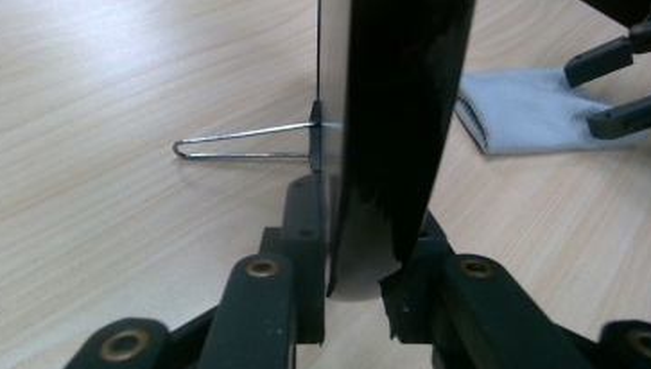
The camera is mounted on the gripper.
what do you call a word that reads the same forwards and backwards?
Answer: it's called a palindrome.
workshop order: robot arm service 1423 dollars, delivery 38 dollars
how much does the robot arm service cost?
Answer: 1423 dollars
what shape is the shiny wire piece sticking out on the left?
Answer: a long, narrow loop
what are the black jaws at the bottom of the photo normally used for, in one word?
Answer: gripping
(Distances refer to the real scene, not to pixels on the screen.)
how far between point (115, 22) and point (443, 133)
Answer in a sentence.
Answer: The real-world distance between point (115, 22) and point (443, 133) is approximately 0.260 m.
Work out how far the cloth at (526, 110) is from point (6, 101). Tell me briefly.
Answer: Straight-line distance, the cloth at (526, 110) to point (6, 101): 0.302 m.
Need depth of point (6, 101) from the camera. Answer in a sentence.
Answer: Point (6, 101) sits 0.192 m from the camera.
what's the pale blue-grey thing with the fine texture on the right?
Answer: it's a folded cloth.
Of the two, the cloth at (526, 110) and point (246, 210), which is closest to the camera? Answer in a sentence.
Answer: Of point (246, 210) and the cloth at (526, 110), the one nearer the lens is point (246, 210).
